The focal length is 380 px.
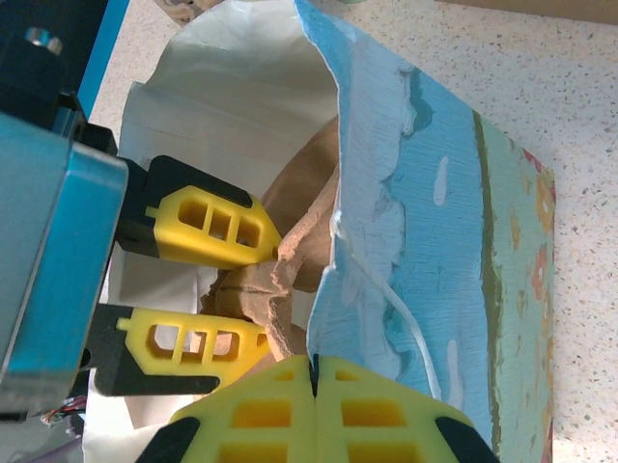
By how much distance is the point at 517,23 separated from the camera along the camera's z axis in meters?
0.346

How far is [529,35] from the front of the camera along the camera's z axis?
340mm

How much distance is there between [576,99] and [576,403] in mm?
246

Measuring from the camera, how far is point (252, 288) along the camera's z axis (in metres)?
0.137

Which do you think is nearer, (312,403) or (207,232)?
(312,403)

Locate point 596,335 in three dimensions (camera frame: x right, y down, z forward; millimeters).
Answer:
(219, 77, 287)

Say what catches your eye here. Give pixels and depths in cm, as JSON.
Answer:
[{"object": "bag", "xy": [435, 241], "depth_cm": 15.1}]

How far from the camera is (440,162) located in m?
0.154

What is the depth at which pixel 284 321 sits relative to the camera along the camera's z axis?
12.4cm

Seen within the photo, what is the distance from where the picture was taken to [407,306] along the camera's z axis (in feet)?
0.449

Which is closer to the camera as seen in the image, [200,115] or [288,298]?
[288,298]

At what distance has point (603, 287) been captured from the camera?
28.9 centimetres

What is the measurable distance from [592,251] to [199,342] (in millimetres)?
310

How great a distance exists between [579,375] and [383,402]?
0.987 ft

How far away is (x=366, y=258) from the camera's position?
118mm

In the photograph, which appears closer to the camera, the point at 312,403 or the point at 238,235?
the point at 312,403

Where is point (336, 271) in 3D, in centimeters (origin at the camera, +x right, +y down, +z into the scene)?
(0.7, 1.0, 10.3)

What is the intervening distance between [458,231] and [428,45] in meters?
0.298
